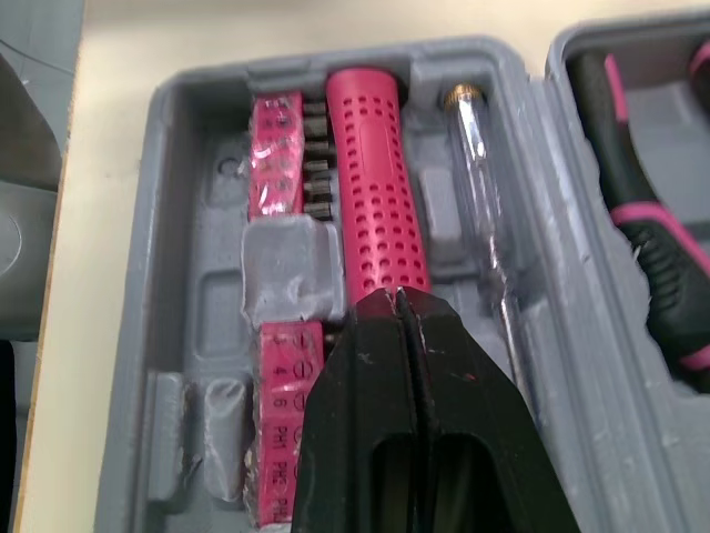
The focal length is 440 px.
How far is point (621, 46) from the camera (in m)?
0.141
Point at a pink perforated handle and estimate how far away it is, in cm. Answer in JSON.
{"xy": [378, 179], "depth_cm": 12.8}
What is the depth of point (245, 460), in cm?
10.7
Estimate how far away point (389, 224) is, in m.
0.123
